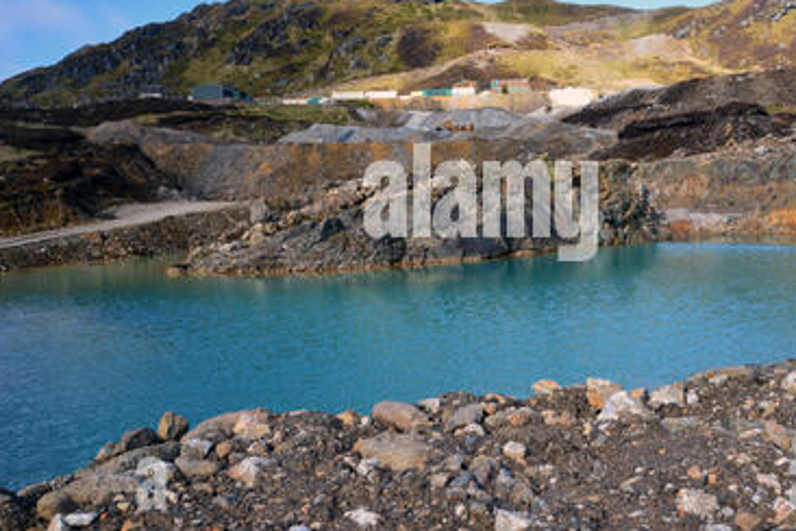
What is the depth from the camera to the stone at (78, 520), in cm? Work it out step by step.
Edges: (64, 520), (97, 518)
True size across the line of sight ≈ 39.5 cm
Size in the image = sqrt((97 - 64)^2 + (520 - 518)^2) = 33 px
Focal length ≈ 690 px
Depth = focal length * true size / size in the image = 690 * 39.5 / 33 = 825.9 cm
